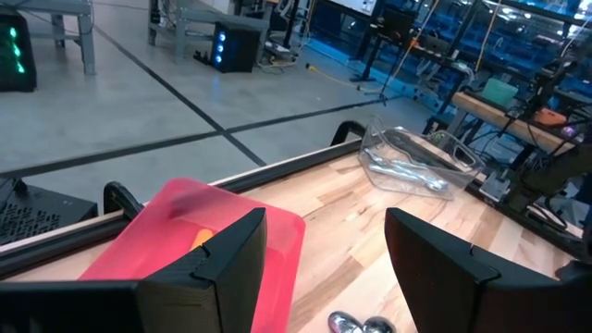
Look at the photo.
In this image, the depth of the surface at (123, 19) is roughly 383 cm.
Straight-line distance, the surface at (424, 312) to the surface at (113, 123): 229 cm.
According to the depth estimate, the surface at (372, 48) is 461 cm from the camera.
